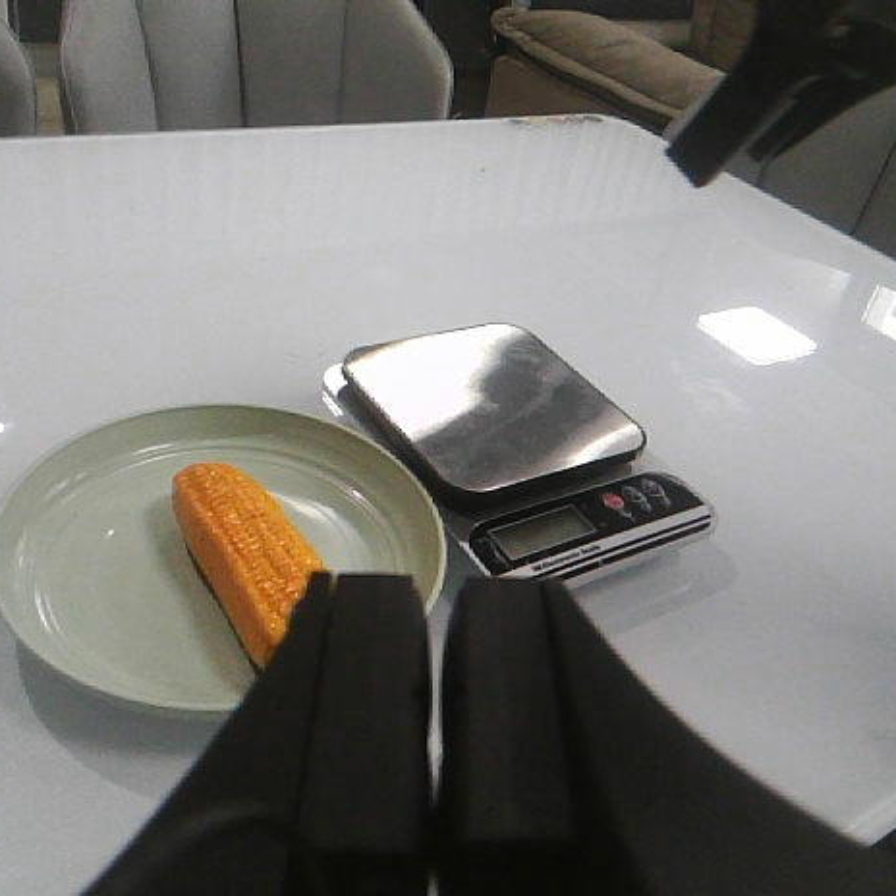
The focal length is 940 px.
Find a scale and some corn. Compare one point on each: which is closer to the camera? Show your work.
Scale: pixel (530, 464), depth ≈ 49.1 cm
Corn: pixel (255, 560), depth ≈ 39.5 cm
Depths: 39.5 < 49.1
Closer: corn
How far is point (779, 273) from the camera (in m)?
0.842
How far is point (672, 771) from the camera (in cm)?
7.4
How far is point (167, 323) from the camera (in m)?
0.624
